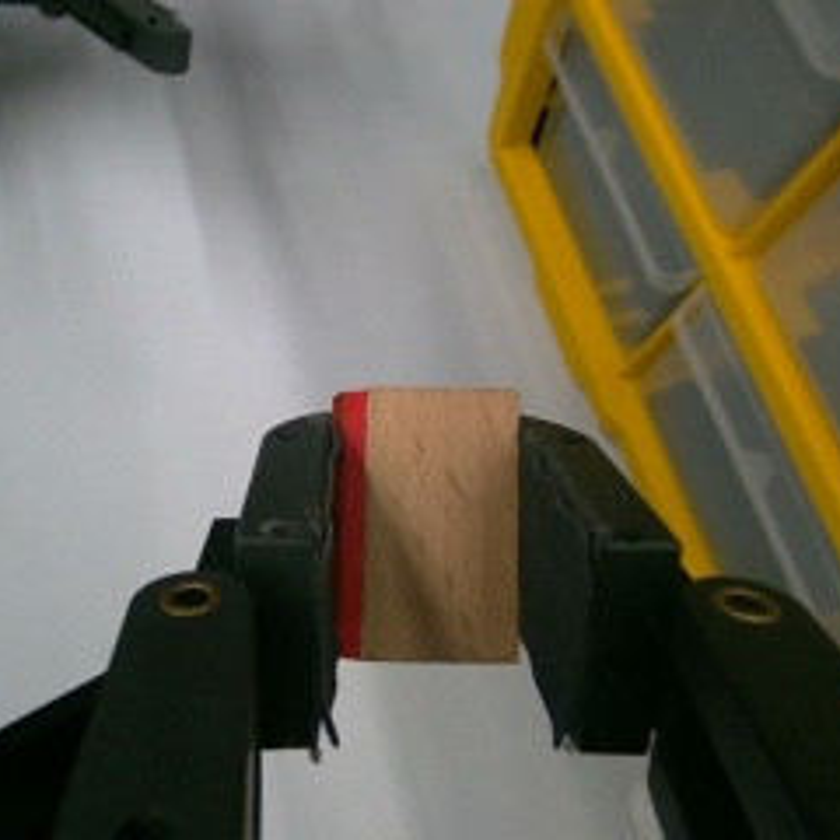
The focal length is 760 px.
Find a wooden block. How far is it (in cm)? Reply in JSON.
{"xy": [425, 470], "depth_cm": 8.1}
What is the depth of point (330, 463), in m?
0.082
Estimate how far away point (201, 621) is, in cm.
6.3
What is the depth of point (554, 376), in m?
0.345
